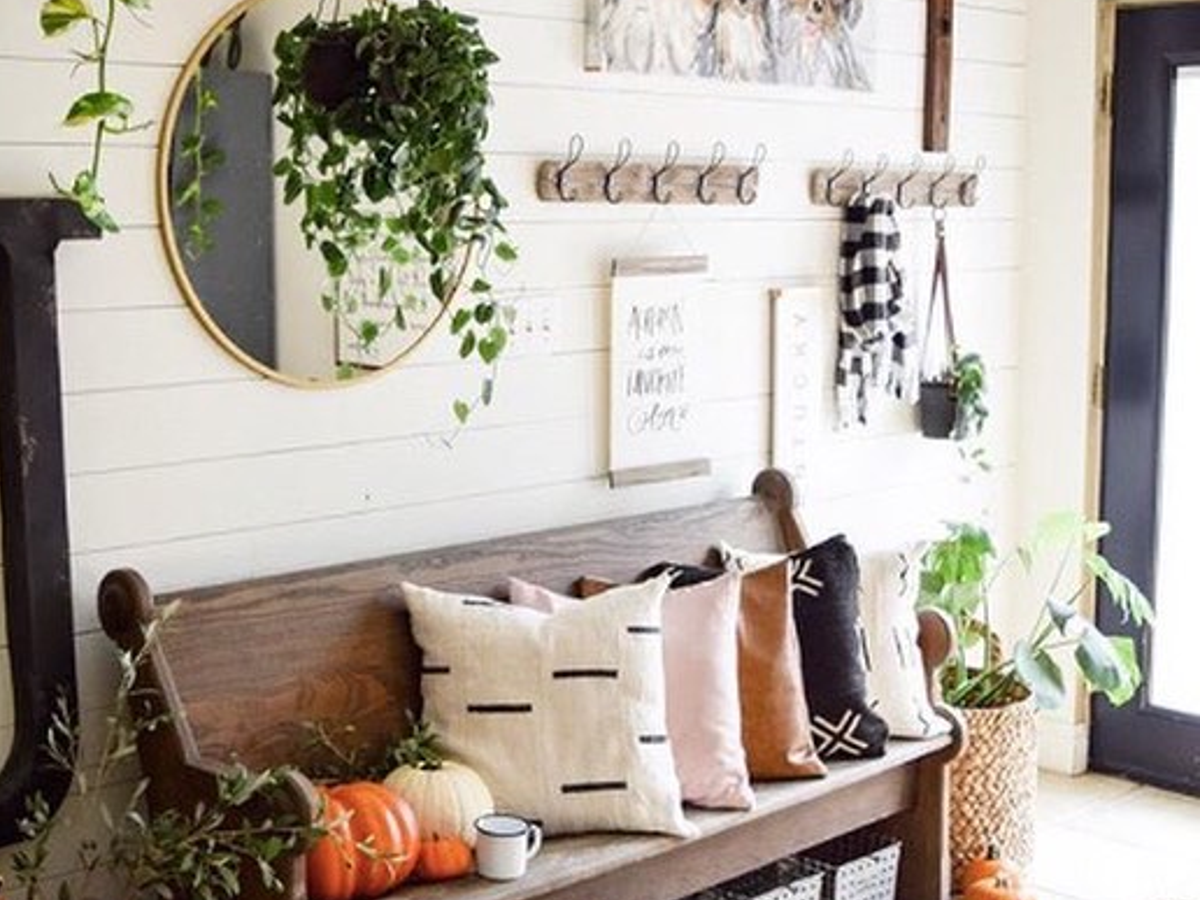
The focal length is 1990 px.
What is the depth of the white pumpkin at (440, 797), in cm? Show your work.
Edges: (385, 784), (486, 784)
Actual size ≈ 15.9 cm
Size in pixels = 486 − 385 = 101 px
Depth = focal length × actual size / size in pixels = 1990 × 15.9 / 101 = 313.3 cm
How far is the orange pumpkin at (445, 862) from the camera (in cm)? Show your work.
Edges: (415, 864), (475, 864)
Actual size ≈ 9.1 cm
Size in pixels = 475 − 415 = 60 px
Depth = focal length × actual size / size in pixels = 1990 × 9.1 / 60 = 301.8 cm
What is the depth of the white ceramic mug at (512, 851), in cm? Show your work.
Edges: (506, 812), (506, 882)
Actual size ≈ 10.7 cm
Size in pixels = 882 − 812 = 70 px
Depth = focal length × actual size / size in pixels = 1990 × 10.7 / 70 = 304.2 cm
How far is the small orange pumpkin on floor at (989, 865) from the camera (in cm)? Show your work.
Edges: (956, 878), (1021, 878)
Actual size ≈ 12.8 cm
Size in pixels = 1021 − 956 = 65 px
Depth = focal length × actual size / size in pixels = 1990 × 12.8 / 65 = 391.9 cm
